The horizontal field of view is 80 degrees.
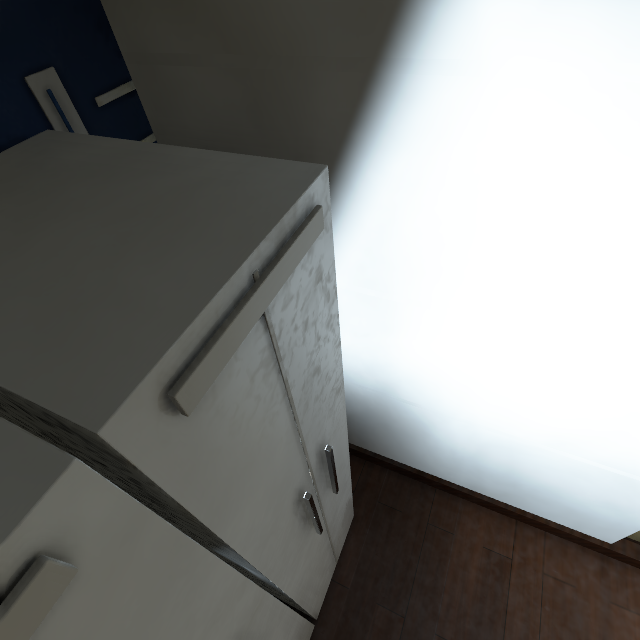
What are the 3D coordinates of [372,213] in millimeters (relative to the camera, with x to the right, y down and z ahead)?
(111, -225, 799)

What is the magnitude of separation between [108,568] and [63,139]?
2.471 ft

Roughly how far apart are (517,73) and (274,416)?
2.048 feet

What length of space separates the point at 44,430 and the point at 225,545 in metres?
0.328

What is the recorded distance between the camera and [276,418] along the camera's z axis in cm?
63.5

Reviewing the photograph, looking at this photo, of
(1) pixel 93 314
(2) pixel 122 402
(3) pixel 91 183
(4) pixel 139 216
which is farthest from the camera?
(3) pixel 91 183

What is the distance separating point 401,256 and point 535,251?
0.857 ft

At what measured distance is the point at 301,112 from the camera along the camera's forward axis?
70.6cm

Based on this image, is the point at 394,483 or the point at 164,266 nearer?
the point at 164,266

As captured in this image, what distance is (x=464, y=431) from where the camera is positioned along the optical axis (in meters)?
1.255

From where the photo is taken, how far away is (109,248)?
0.469m

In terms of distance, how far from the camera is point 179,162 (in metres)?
0.616

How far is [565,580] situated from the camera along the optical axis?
5.528 ft

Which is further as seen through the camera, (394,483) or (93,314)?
(394,483)

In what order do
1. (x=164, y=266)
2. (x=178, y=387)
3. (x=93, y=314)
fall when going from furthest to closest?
1. (x=164, y=266)
2. (x=93, y=314)
3. (x=178, y=387)

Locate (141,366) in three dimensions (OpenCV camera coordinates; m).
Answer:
(-0.160, 0.042, 0.340)

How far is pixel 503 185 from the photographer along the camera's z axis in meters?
0.649

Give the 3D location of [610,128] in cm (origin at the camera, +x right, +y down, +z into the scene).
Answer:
(41.0, -27.0, 53.4)

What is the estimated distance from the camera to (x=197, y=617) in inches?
21.69

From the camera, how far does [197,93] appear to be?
76.8 centimetres

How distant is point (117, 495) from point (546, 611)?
2040mm

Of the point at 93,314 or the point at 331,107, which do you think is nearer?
the point at 93,314

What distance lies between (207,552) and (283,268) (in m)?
0.407
